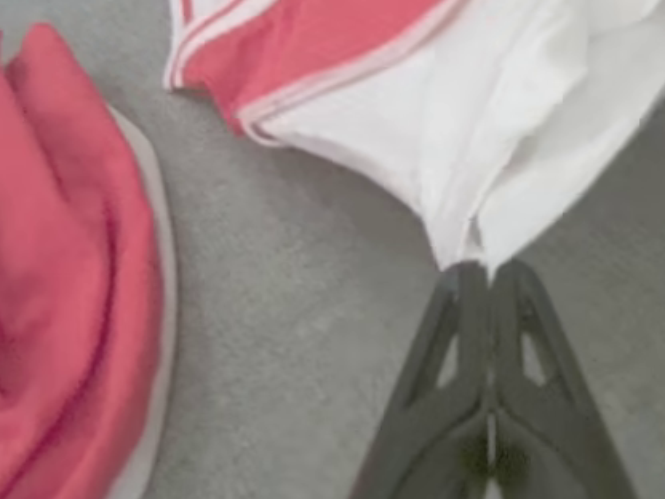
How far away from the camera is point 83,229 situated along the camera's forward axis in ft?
0.760

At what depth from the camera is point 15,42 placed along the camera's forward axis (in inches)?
12.42

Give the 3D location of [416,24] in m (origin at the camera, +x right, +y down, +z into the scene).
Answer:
(0.025, -0.066, 0.227)

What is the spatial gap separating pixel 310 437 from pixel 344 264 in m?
0.049

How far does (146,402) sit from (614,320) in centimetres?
12.2

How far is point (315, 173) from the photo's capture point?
0.244 m

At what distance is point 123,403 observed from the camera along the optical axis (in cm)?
20.4

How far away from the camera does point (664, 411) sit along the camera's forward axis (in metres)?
0.188

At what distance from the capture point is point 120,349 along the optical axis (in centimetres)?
21.3

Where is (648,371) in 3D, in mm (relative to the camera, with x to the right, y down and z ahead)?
(81, 32, 193)

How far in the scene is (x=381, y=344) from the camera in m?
0.211

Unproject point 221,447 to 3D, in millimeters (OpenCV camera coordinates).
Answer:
(-27, 50, 210)

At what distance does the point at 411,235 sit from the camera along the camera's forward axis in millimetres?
225

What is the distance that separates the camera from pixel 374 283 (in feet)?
0.722
